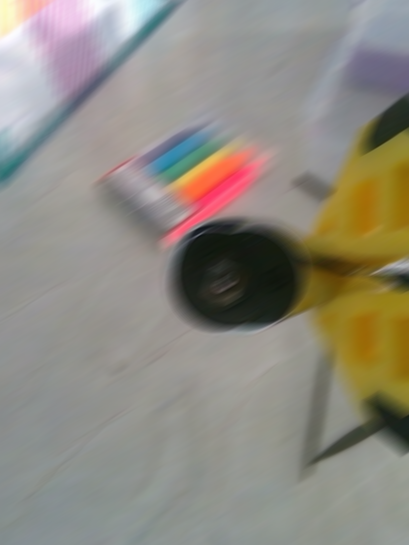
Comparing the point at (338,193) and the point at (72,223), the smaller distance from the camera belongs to the point at (338,193).
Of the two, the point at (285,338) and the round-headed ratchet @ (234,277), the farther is the point at (285,338).
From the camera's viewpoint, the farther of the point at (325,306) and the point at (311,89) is the point at (311,89).
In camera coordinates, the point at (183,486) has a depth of 0.187 m.
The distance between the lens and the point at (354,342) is 0.069 m.
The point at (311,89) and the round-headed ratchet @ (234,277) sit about 0.378 m from each other.
